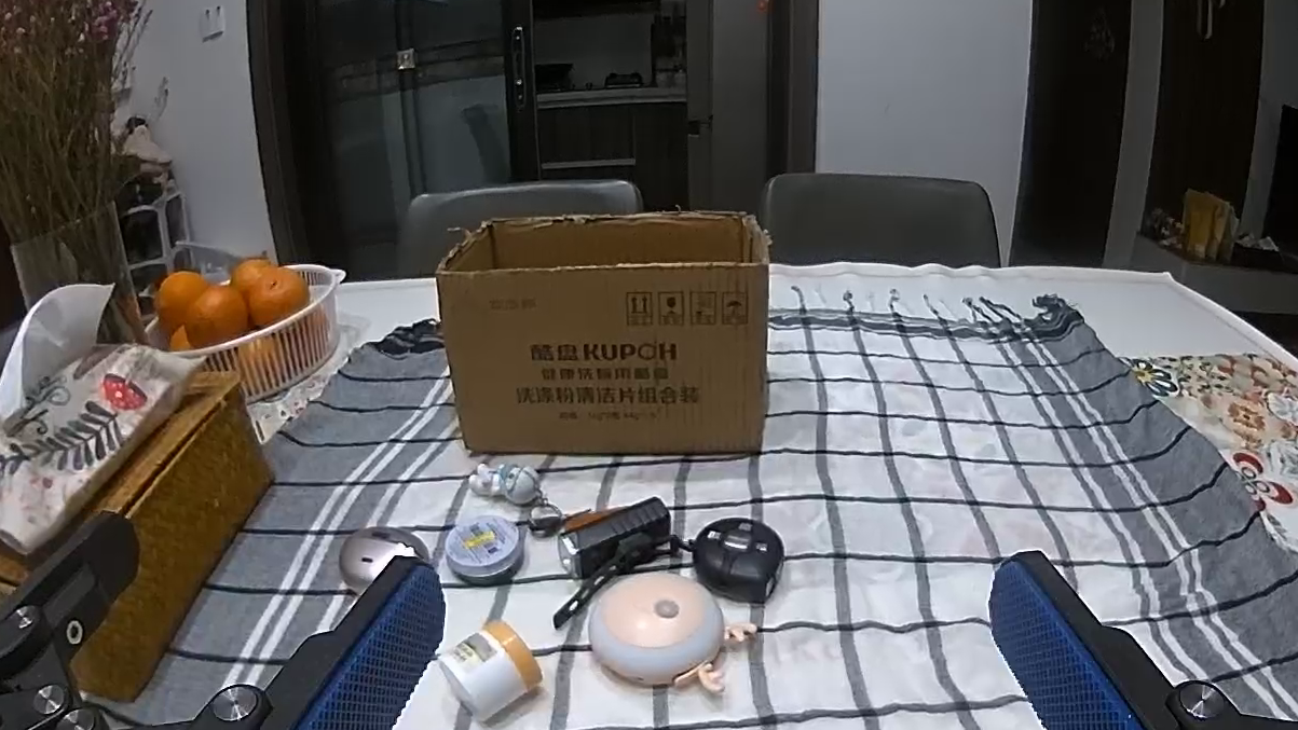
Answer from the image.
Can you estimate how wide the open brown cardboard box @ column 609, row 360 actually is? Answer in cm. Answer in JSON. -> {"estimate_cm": 23.0}
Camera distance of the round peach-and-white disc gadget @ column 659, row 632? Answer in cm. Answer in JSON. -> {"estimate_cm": 31.3}
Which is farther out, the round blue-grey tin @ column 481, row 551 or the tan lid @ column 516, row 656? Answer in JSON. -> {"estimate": "round blue-grey tin"}
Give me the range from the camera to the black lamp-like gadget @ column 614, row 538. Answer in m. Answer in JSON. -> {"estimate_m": 0.386}
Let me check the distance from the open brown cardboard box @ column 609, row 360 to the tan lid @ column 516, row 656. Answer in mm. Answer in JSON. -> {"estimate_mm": 224}
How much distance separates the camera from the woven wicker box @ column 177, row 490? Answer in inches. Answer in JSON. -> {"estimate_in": 12.9}
